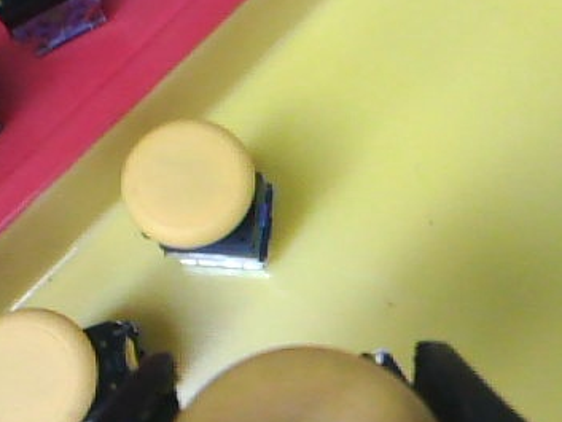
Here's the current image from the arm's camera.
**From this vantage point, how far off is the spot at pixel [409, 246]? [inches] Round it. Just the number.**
11

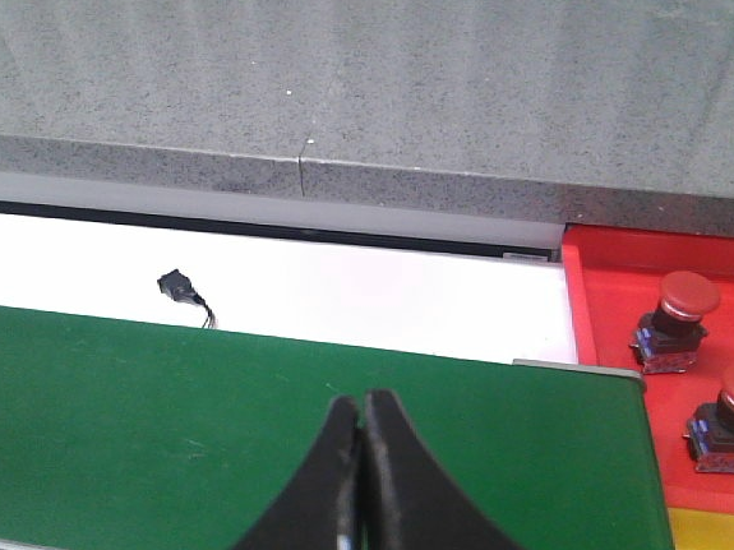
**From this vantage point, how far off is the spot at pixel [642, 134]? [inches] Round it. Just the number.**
21

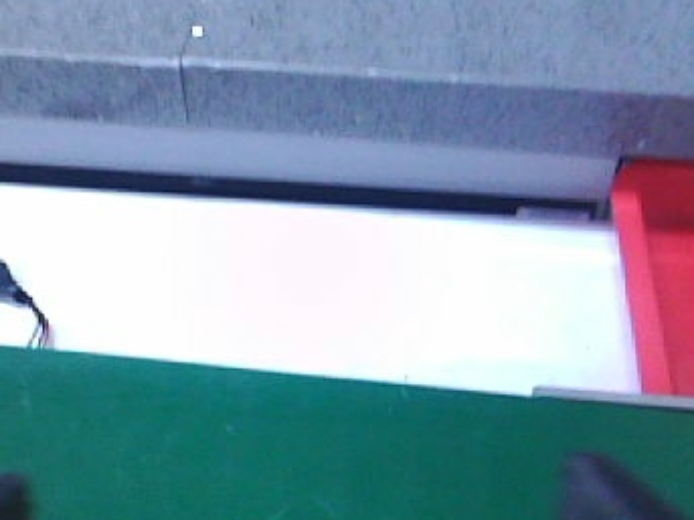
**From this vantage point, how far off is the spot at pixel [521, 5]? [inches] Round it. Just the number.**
21

